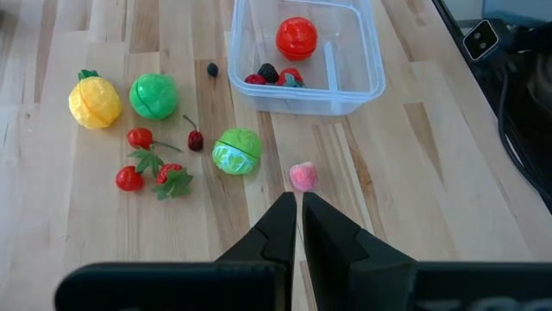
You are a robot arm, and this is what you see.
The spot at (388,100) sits 381 mm from the camera.
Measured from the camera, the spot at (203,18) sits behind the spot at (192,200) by 104 mm.
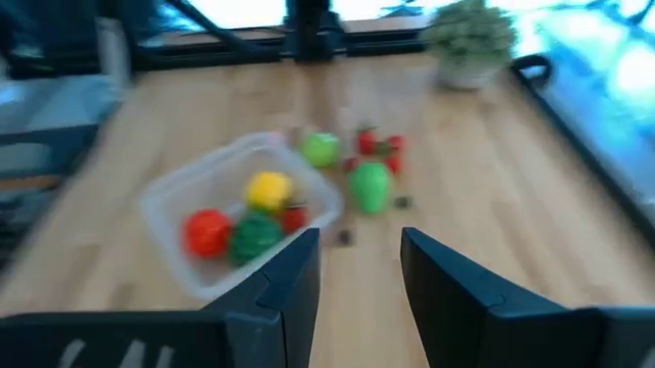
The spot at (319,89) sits 620 mm from the camera.
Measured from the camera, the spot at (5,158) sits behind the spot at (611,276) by 150 mm.
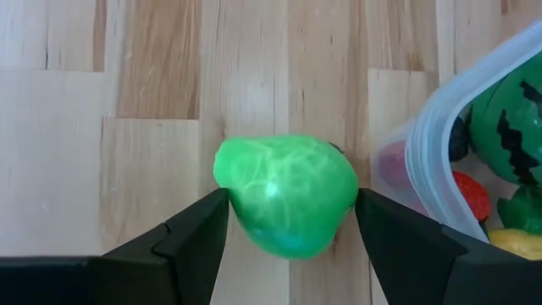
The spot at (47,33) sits 121 mm from the camera.
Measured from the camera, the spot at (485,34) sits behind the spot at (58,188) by 40 mm.
